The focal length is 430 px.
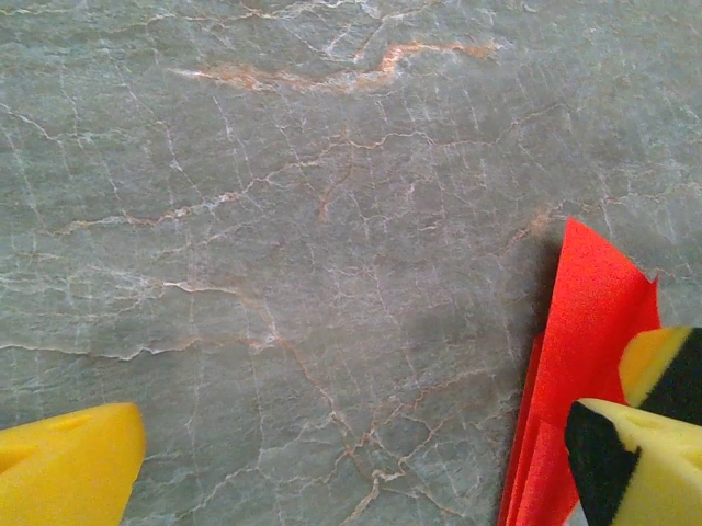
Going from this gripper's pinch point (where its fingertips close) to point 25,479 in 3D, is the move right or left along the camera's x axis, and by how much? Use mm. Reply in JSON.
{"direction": "left", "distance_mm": 49}

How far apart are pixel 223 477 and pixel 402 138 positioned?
0.154m

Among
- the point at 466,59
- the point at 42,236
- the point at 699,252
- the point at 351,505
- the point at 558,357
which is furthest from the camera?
the point at 699,252

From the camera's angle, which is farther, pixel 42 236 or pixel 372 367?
pixel 372 367

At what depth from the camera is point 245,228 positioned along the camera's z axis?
157 millimetres

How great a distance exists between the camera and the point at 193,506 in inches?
5.20

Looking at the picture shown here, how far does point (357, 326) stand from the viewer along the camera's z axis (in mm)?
169

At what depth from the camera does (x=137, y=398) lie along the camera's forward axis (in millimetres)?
131

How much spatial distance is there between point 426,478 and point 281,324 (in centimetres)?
8.5

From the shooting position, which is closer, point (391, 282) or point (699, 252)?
point (391, 282)

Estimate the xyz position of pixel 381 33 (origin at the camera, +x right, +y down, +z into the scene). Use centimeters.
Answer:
(1.7, -11.0, 20.5)

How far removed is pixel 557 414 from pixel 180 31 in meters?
0.230

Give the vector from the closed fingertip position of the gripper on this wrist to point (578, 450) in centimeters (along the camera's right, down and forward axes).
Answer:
(4.7, 0.4, -0.4)

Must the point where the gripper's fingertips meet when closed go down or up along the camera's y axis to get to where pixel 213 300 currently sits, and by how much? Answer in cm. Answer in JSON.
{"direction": "up", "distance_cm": 2.2}

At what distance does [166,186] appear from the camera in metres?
0.147

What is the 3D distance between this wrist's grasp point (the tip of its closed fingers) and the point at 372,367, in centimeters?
7.6

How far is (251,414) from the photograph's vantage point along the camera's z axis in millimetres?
145

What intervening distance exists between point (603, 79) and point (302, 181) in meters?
0.242

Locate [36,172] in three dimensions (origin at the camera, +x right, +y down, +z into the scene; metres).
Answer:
(-0.095, -0.028, 0.131)

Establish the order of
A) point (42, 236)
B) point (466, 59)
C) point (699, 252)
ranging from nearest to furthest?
point (42, 236)
point (466, 59)
point (699, 252)

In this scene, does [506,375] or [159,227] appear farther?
[506,375]

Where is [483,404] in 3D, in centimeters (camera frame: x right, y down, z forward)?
(6.0, 6.2, 18.9)

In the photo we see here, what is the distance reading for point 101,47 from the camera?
146 mm

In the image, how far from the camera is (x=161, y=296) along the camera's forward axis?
140mm

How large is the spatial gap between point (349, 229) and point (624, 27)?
0.293 meters

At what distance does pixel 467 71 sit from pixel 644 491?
211 millimetres

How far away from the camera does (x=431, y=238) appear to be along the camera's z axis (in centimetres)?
19.4
